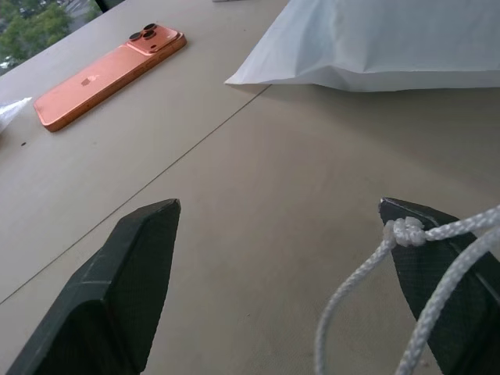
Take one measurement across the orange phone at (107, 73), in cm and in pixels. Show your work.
Actual size ≈ 16.1 cm
Edge pixels: (40, 119), (173, 30)
Size in pixels = sqrt((173 - 40)^2 + (119 - 30)^2) = 160 px
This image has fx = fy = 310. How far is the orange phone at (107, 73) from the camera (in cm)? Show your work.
Distance = focal length * actual size / size in pixels = 310 * 16.1 / 160 = 31.2 cm
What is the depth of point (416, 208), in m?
0.08
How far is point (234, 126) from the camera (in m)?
0.20
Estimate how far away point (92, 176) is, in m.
0.22
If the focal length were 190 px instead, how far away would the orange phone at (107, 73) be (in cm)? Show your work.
Distance = focal length * actual size / size in pixels = 190 * 16.1 / 160 = 19.1 cm
